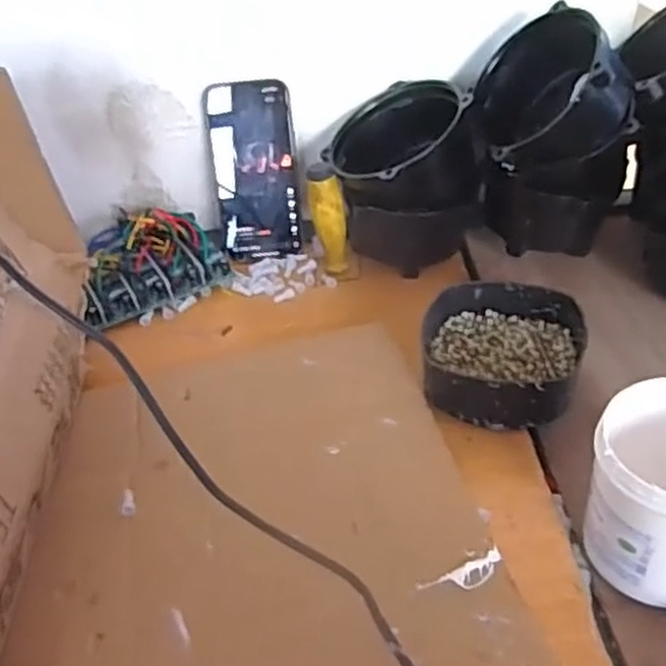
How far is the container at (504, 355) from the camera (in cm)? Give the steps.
Edges: (421, 351), (584, 351)
Physical size parallel to the image plane ≈ 12.5 cm
Size in the image = 584 − 421 = 163 px
Focal length ≈ 750 px
Depth = focal length × physical size ÷ size in the image = 750 × 12.5 ÷ 163 = 57.5 cm
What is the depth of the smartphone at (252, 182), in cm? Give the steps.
Edges: (243, 80), (265, 258)
Physical size parallel to the image plane ≈ 17.1 cm
Size in the image = √((265 − 243)² + (258 − 80)²) = 179 px
Depth = focal length × physical size ÷ size in the image = 750 × 17.1 ÷ 179 = 71.6 cm
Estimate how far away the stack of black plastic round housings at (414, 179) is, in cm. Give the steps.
Edges: (406, 82), (406, 277)
Physical size parallel to the image plane ≈ 18.0 cm
Size in the image = 277 − 82 = 195 px
Depth = focal length × physical size ÷ size in the image = 750 × 18.0 ÷ 195 = 69.2 cm
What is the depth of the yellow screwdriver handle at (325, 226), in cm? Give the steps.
Edges: (316, 161), (342, 278)
Physical size parallel to the image plane ≈ 10.9 cm
Size in the image = √((342 − 316)² + (278 − 161)²) = 120 px
Depth = focal length × physical size ÷ size in the image = 750 × 10.9 ÷ 120 = 68.1 cm
